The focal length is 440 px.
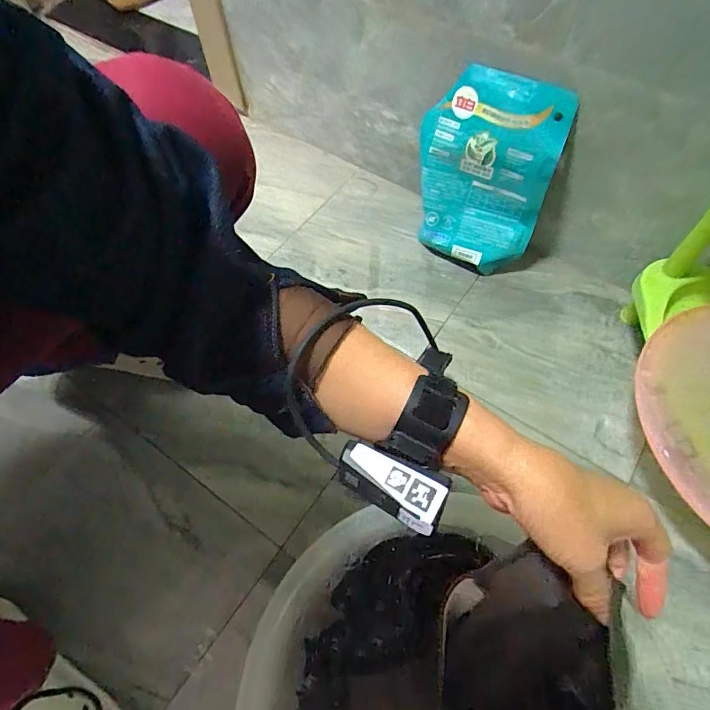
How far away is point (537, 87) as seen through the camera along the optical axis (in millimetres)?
537

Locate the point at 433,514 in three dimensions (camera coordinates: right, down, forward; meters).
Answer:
(0.045, 0.092, 0.258)

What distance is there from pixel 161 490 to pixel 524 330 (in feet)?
1.774

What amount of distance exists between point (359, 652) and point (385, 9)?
2.462 ft

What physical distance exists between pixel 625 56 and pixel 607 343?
1.159 ft

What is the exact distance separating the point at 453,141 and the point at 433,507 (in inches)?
20.62

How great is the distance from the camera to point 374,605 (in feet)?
1.306

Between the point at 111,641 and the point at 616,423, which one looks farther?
the point at 616,423

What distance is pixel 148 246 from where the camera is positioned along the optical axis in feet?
0.777

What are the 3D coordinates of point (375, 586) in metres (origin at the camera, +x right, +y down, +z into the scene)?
(0.018, 0.209, 0.402)

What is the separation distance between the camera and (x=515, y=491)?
26.4cm

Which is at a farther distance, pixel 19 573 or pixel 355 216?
pixel 355 216

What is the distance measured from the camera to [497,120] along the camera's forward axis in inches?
22.24

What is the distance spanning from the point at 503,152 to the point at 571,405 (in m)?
0.345

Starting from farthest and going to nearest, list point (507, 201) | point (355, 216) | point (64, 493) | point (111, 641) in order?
point (355, 216), point (507, 201), point (64, 493), point (111, 641)

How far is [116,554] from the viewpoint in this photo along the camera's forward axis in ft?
1.705

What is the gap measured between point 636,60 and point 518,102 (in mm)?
130

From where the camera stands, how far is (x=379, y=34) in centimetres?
62.7

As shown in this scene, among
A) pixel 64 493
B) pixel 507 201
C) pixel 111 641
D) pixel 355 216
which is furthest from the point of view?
pixel 355 216

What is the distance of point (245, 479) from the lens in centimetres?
55.2

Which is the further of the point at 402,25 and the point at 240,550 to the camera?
the point at 402,25

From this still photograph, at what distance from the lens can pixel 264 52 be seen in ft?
2.643

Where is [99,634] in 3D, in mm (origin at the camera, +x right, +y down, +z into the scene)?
(-273, 299, 476)
